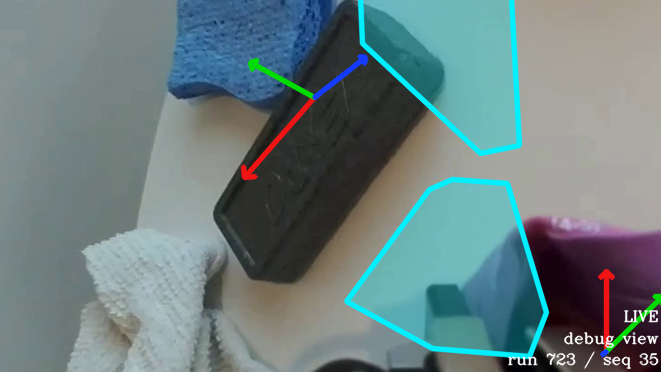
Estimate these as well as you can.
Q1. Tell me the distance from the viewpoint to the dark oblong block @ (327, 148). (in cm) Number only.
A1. 29.1

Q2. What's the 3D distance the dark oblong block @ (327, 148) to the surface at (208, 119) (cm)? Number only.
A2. 13.2

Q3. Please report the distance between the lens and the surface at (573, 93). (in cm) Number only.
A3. 24.7

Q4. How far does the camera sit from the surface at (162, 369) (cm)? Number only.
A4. 32.2

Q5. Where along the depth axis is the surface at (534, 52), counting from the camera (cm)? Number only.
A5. 26.1

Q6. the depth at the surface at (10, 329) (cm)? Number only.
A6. 60.7

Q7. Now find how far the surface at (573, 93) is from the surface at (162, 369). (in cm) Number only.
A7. 21.9

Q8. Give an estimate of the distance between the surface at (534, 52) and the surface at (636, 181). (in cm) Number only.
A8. 6.4

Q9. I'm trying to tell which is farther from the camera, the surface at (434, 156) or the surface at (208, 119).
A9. surface at (208, 119)

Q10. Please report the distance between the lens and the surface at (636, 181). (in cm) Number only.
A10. 22.7

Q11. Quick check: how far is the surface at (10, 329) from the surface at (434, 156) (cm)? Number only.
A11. 47.9

